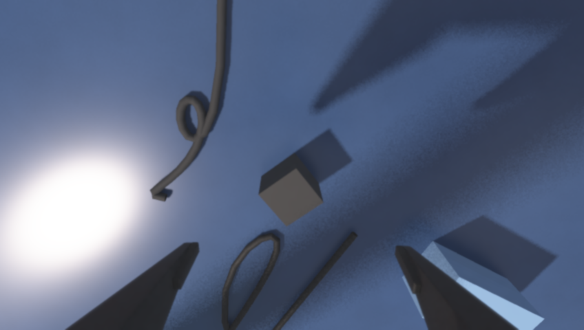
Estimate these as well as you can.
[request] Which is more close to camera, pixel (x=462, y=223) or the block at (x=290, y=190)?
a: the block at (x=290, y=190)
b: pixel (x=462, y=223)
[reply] a: the block at (x=290, y=190)
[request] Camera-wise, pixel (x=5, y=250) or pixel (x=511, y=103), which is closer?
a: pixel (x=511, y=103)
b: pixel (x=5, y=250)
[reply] a: pixel (x=511, y=103)
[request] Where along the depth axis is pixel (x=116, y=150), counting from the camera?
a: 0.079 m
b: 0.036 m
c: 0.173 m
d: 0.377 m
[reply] c: 0.173 m
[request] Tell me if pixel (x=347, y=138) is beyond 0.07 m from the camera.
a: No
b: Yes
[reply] b: Yes
